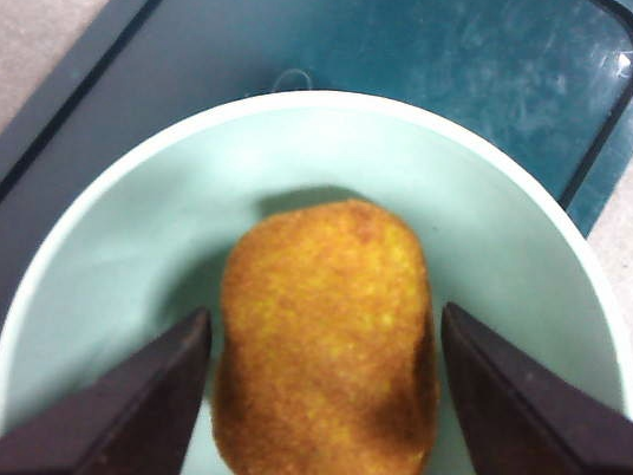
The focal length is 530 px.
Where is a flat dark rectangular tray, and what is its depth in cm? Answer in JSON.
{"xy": [413, 14], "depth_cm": 18.0}
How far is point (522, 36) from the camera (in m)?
0.180
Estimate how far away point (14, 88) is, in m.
0.171
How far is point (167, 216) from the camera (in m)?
0.130
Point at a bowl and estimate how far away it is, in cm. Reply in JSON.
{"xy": [95, 251], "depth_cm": 11.4}
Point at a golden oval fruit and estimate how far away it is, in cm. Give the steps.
Pixel: (325, 381)
Edge pixels: (224, 336), (434, 336)
Apparent size = 434 − 224 = 210 px
Real size ≈ 4.9 cm
Distance from the camera = focal length × real size / apparent size = 530 × 4.9 / 210 = 12.4 cm
